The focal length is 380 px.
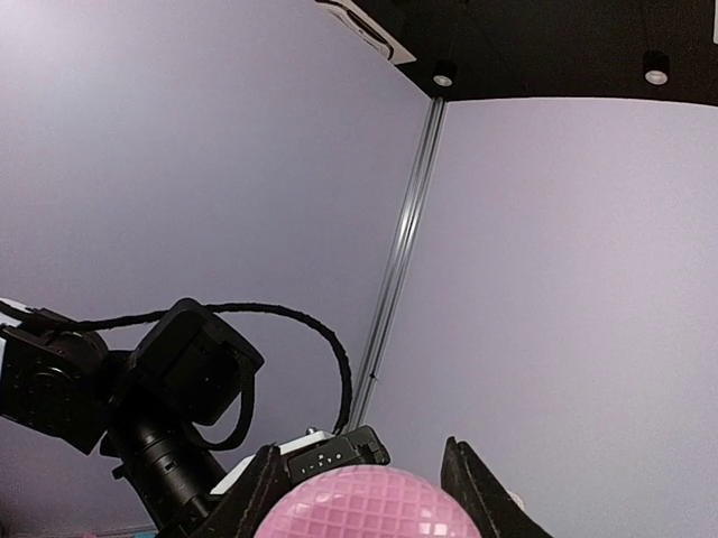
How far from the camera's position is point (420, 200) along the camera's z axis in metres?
0.843

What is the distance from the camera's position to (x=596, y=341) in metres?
0.556

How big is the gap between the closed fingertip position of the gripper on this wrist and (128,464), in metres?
0.190

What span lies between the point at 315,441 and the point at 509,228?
62.6cm

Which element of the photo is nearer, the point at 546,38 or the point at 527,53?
the point at 546,38

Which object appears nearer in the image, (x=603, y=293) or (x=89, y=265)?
(x=89, y=265)

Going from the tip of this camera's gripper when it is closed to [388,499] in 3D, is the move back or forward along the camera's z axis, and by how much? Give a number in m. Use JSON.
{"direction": "back", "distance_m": 0.024}

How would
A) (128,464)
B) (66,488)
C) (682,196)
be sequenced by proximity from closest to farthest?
(128,464) → (66,488) → (682,196)

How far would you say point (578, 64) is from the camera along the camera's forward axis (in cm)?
268.0

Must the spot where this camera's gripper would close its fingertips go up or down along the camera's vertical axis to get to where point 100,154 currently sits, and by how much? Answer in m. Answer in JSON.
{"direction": "up", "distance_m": 0.194}

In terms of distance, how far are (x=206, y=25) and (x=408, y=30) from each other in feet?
9.405

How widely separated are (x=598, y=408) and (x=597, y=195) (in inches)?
14.73

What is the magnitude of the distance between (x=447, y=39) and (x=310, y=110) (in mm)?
3039

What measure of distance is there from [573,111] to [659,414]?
582mm

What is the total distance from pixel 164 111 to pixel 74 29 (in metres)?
0.175

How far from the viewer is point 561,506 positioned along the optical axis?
51.6 centimetres

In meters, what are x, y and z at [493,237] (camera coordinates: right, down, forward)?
(0.261, -0.058, 0.723)

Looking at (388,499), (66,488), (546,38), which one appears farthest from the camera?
(546,38)

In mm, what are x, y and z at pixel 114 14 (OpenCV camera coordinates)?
(-317, -327, 348)

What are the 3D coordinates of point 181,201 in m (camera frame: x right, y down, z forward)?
(-0.249, -0.091, 0.486)

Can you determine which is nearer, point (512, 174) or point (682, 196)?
point (682, 196)

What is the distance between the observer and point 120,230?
431mm

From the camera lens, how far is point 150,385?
20.3cm

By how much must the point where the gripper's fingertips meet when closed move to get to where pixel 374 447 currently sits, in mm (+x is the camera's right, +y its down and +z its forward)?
(6, 42, 91)

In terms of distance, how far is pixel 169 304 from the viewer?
499 mm

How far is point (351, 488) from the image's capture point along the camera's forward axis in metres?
0.072

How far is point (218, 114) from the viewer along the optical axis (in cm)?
49.8
